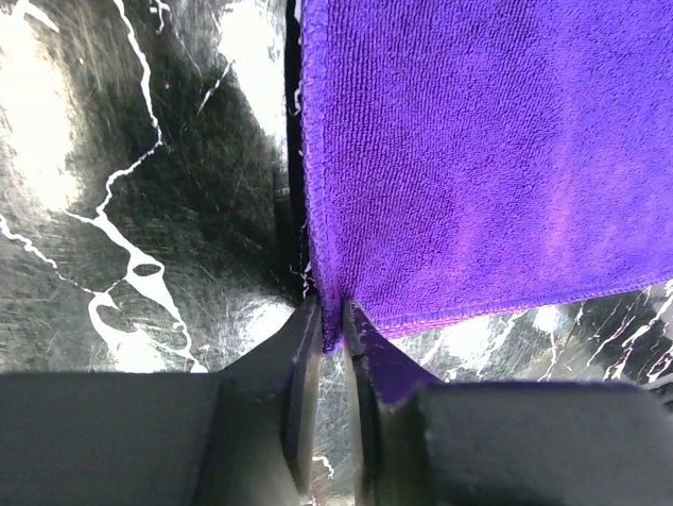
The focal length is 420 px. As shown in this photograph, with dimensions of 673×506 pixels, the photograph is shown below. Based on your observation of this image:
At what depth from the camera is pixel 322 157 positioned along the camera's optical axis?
0.117 m

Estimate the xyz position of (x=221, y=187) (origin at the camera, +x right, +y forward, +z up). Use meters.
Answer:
(-0.032, 0.116, 0.018)

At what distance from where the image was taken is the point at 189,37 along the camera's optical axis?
3.73 inches

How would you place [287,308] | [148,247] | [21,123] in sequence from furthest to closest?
1. [287,308]
2. [148,247]
3. [21,123]

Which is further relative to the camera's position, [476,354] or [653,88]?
[476,354]

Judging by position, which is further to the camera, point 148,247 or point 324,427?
point 324,427

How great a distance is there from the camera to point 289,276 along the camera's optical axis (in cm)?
14.1

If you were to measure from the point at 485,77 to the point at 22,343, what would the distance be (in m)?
0.156

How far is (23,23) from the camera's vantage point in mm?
83

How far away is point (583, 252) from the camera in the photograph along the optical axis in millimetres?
182

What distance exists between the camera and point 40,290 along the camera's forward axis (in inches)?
4.40

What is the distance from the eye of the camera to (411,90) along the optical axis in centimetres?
11.7

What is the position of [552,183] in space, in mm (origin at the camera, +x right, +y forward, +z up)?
(81, 154, 26)

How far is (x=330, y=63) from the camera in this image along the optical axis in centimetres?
10.5

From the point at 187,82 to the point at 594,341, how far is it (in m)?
0.273

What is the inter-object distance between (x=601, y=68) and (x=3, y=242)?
0.603 feet

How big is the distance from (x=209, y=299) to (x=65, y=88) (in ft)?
0.228

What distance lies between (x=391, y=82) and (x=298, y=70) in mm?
25

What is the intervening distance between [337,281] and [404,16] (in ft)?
0.261

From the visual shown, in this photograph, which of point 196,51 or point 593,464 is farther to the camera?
point 196,51

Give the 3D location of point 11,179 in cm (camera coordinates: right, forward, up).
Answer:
(-7.6, 9.6, 1.7)

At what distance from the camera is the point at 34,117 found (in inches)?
3.60

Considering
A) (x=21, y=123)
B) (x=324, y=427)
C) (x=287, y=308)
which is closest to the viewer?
(x=21, y=123)
